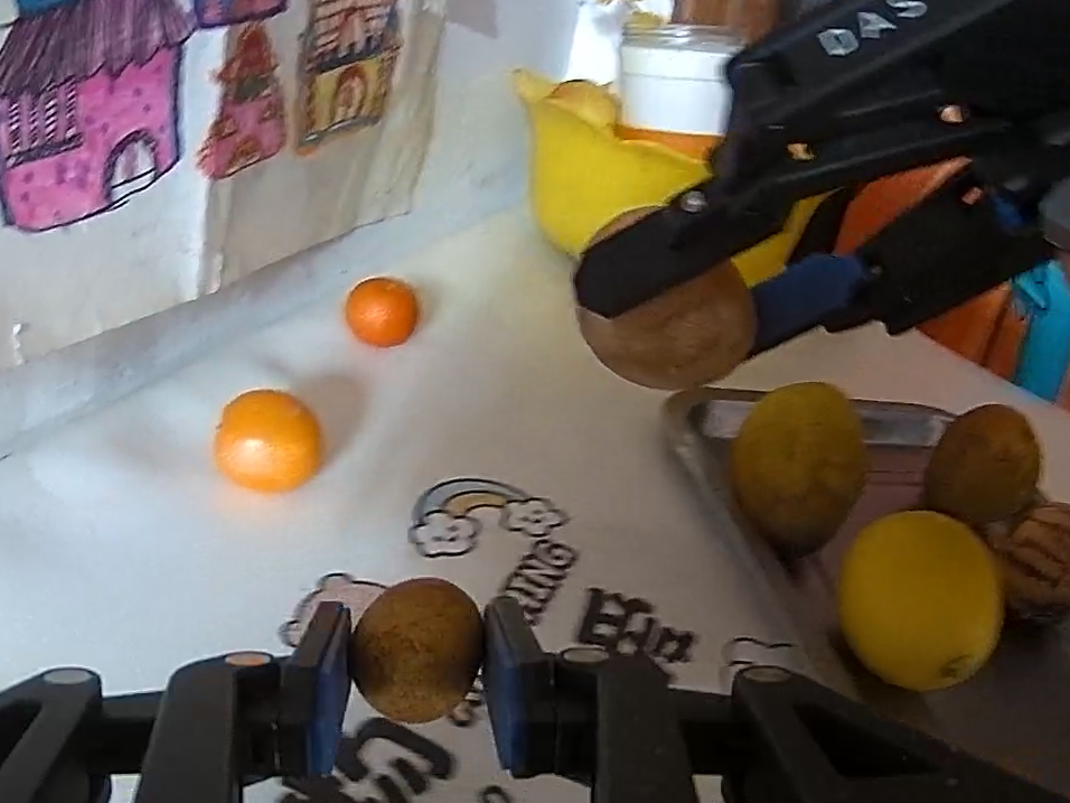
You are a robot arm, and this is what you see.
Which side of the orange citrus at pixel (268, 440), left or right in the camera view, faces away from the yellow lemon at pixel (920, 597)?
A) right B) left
B) left
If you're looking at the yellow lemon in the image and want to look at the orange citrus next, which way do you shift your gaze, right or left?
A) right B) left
B) left
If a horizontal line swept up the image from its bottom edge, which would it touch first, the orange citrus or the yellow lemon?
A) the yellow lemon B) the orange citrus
A) the yellow lemon
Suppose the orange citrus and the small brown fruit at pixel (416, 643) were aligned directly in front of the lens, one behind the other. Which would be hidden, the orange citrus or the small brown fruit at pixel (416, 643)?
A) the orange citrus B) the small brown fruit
A) the orange citrus
